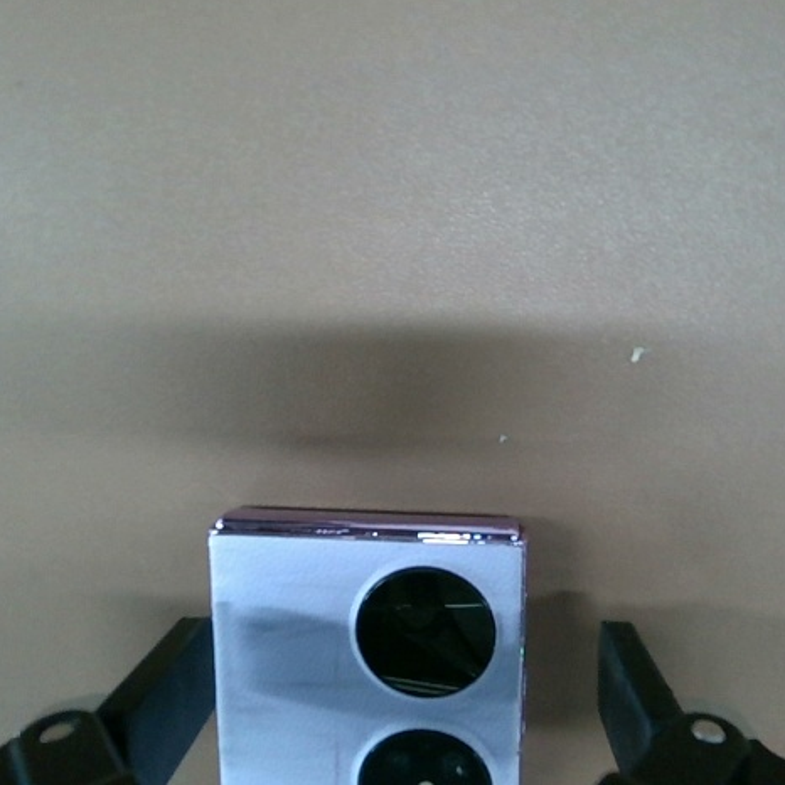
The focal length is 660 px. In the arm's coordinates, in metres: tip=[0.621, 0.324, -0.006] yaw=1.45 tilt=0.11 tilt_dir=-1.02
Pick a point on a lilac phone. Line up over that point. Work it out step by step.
Lilac phone: pixel (369, 642)
Spot straight below the gripper: (409, 634)
Error right in the picture ≈ -0.007 m
Error up in the picture ≈ 0.006 m
Picture right, in the arm's axes = (cos(yaw), sin(yaw)) = (cos(1.45), sin(1.45)) = (0.121, 0.993)
Picture up, in the arm's axes = (-sin(yaw), cos(yaw)) = (-0.993, 0.121)
Move = error right · picture right + error up · picture up = -0.007 · (0.121, 0.993) + 0.006 · (-0.993, 0.121) = (-0.007, -0.006) m
Target = tip + move = (0.621, 0.324) + (-0.007, -0.006) = (0.614, 0.318) m
Length of the move = √((-0.007)² + (-0.006)²) = 0.009 m
Lined up before the move (within 0.02 m)? 0.009 < 0.02, so yes
